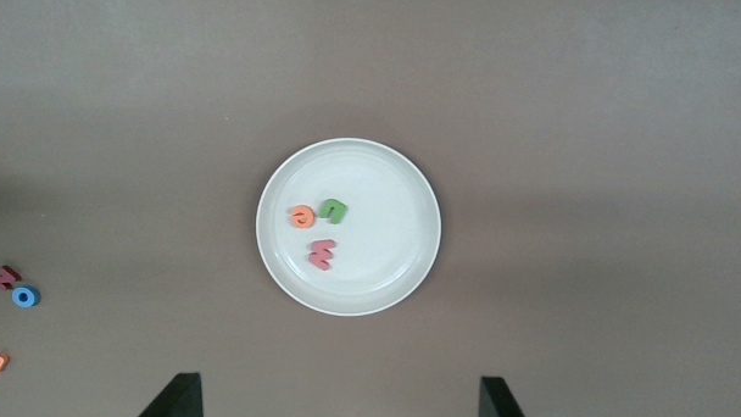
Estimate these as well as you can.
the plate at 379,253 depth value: 21 inches
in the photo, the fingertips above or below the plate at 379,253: below
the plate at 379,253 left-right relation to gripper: right
